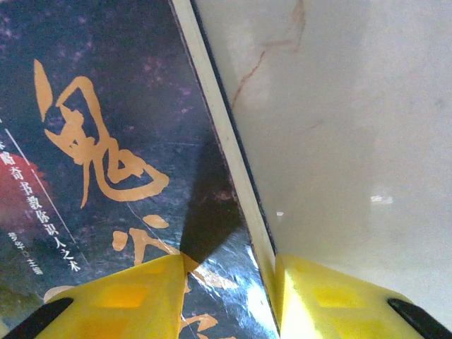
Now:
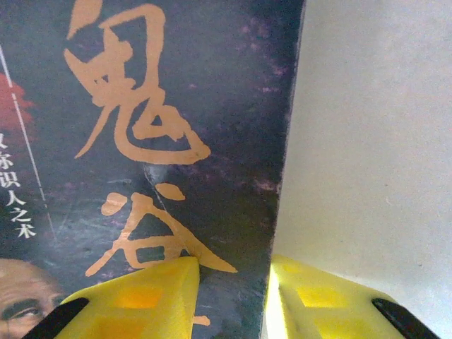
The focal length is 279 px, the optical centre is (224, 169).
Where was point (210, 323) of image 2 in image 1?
out of view
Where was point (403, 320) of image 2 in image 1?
on the gripper
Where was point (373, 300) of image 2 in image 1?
on the gripper
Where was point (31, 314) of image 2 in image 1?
out of view
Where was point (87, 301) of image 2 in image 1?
on the gripper
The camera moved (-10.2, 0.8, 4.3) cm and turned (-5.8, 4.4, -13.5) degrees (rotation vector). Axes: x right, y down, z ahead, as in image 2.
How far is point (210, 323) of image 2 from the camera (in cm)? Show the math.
In image 1: out of view, so can't triangulate
Depth ≈ 9.8 cm
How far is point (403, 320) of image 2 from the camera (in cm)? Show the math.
In image 1: it moves with the camera, so can't triangulate
Depth ≈ 5.6 cm
